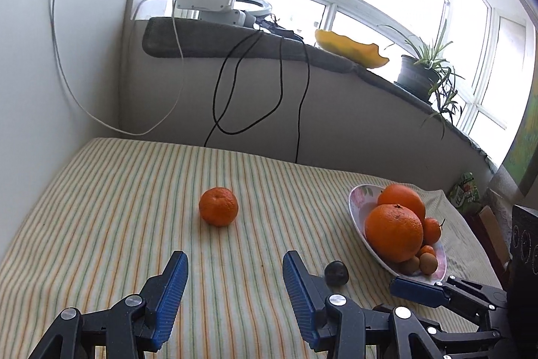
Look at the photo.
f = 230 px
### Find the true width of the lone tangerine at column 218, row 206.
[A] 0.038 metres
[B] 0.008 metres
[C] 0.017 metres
[A]

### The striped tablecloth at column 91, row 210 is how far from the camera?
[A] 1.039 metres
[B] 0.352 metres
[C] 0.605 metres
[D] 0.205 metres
[D]

